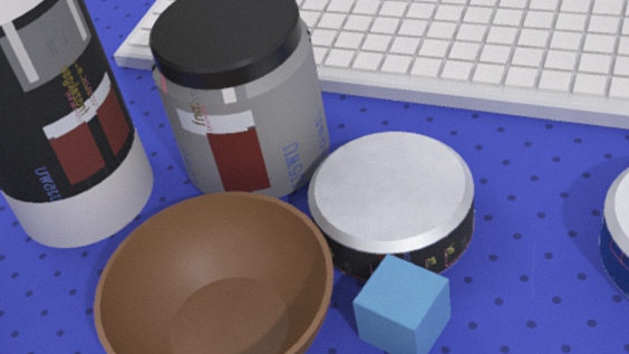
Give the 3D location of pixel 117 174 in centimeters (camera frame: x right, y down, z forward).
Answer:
(-11.2, -0.1, 46.2)

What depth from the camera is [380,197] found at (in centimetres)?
42.4

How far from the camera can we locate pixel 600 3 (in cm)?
53.5

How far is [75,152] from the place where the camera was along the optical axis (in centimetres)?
43.2

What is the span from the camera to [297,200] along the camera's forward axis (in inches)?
18.83

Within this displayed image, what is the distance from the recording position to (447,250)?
415 mm

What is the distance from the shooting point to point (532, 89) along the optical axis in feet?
1.616

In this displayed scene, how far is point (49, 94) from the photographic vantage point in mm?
403

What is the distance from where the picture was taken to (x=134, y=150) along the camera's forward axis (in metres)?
0.475

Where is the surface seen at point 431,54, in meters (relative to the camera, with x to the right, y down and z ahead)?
(0.073, -0.078, 0.525)

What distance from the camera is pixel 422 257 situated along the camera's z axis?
409 mm

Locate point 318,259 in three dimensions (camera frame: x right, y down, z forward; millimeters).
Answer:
(2, 40, 405)
